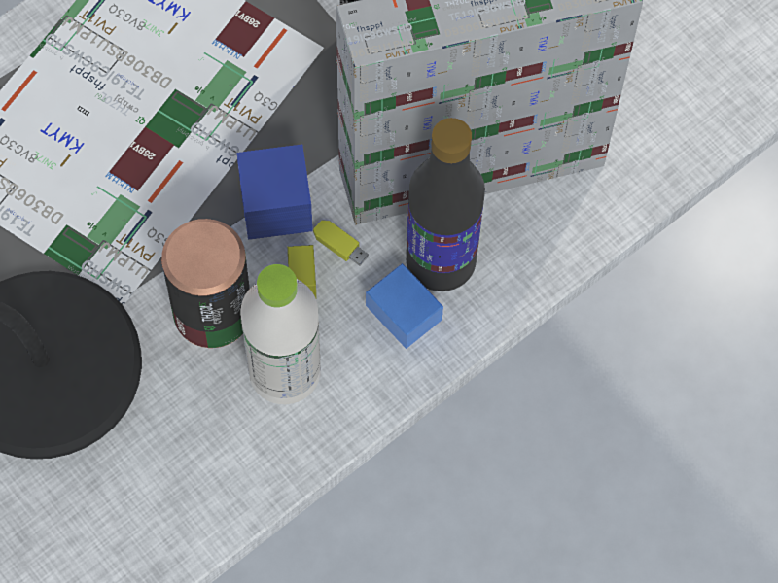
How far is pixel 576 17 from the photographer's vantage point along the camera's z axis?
5.279 ft

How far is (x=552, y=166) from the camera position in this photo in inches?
72.55

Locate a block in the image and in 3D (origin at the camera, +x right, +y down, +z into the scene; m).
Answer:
(302,264), at (-0.072, -0.022, 1.798)

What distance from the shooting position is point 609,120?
1.79 meters

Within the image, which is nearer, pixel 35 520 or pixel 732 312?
pixel 35 520

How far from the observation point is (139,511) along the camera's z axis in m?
1.75

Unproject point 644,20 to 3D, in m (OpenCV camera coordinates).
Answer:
(0.227, -0.241, 1.928)

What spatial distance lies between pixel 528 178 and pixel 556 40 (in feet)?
0.78

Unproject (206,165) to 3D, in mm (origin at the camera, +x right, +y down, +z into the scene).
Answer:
(-157, -109, 1865)

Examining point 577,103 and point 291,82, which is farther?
point 291,82

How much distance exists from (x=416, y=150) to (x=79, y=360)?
32.6cm

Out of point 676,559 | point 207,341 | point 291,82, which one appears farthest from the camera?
point 676,559

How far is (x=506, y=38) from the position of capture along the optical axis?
5.280ft

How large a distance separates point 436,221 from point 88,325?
1.018 ft

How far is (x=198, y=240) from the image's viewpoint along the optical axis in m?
1.71

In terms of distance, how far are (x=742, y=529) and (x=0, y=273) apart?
95.9 cm

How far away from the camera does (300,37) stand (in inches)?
75.41

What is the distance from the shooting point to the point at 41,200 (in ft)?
6.07
